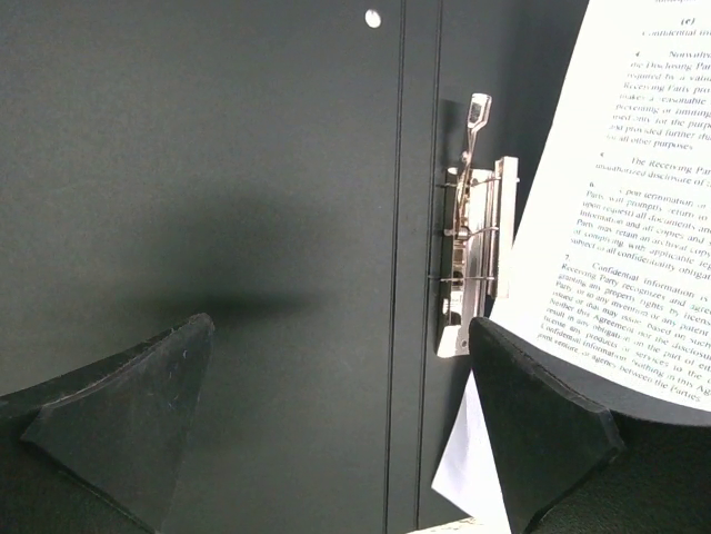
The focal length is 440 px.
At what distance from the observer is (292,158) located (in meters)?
0.193

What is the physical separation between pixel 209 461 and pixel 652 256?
0.211 meters

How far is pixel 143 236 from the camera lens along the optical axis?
177mm

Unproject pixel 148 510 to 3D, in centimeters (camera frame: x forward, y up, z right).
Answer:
(10.5, -5.8, -5.1)

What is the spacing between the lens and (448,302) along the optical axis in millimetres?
226

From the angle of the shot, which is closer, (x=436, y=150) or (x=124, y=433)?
(x=124, y=433)

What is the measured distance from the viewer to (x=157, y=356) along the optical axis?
110 mm

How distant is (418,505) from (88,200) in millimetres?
226

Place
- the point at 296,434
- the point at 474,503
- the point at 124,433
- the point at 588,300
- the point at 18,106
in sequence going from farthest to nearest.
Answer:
the point at 474,503, the point at 296,434, the point at 588,300, the point at 18,106, the point at 124,433

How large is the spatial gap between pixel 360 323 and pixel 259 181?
8.2 cm

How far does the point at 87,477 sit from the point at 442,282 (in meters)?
0.177

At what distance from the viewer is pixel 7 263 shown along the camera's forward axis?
6.37 inches

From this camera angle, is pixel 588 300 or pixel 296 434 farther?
pixel 296 434

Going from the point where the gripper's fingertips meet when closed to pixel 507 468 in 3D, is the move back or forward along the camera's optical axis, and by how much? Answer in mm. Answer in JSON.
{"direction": "back", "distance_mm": 36}

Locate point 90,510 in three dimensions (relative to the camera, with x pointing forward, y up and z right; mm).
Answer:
(83, -46, -52)

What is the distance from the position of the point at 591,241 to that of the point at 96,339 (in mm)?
214

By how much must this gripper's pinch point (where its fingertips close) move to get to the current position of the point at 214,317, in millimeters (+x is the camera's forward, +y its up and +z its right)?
(42, -1, -57)

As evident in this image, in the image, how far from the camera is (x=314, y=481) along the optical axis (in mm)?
220

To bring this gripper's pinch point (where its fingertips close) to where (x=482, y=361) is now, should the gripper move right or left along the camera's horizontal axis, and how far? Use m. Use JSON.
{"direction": "right", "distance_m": 0.045}

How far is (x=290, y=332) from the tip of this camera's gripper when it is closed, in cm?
6.1

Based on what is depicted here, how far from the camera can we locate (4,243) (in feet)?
0.527

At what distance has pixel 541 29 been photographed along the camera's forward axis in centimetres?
23.0

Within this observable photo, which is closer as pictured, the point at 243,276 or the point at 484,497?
the point at 243,276

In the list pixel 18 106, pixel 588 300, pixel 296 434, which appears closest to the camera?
pixel 18 106

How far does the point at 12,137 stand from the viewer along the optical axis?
0.514ft

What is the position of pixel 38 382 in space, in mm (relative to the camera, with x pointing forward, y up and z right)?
(171, -43, -127)

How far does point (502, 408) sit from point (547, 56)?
20.4cm
